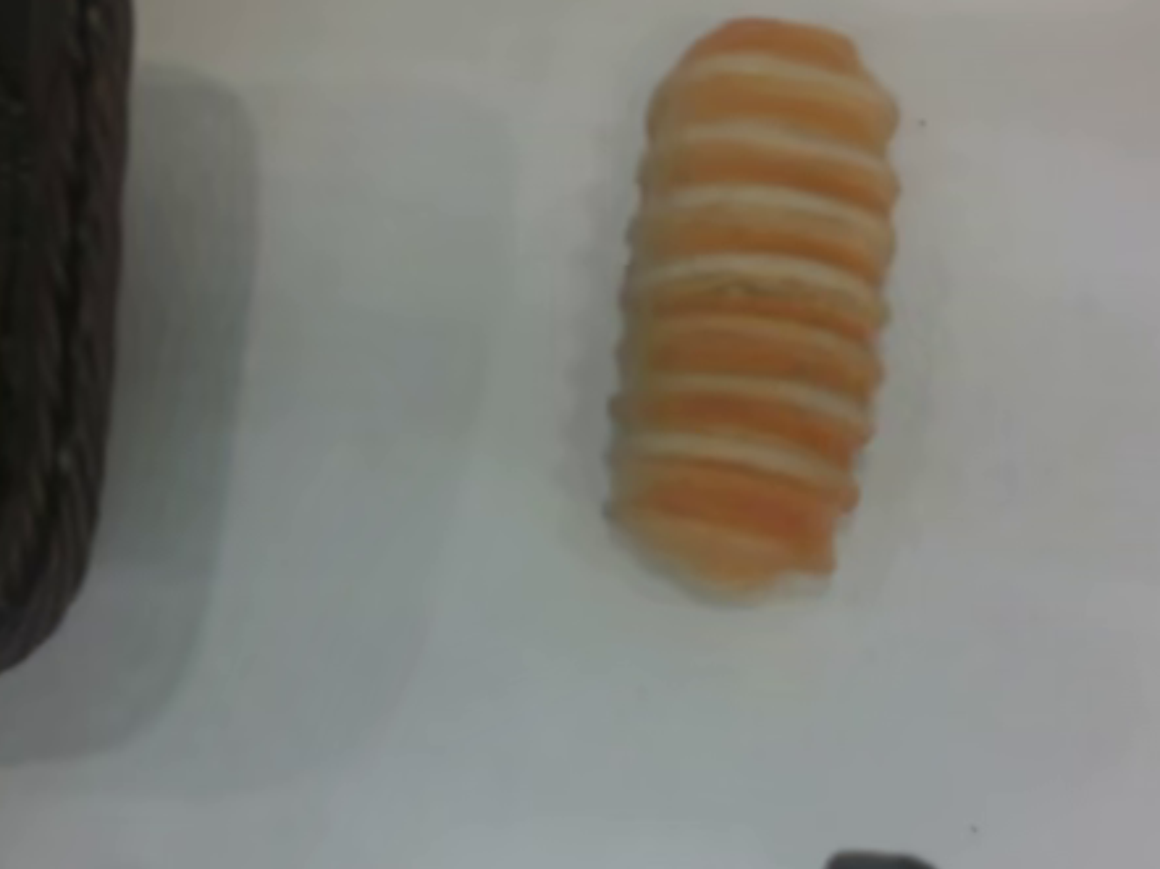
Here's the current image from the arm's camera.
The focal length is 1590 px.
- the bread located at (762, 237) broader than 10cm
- no
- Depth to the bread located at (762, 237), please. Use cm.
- Close to 37.4cm.
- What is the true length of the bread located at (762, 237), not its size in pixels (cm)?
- Looks like 14.5cm.
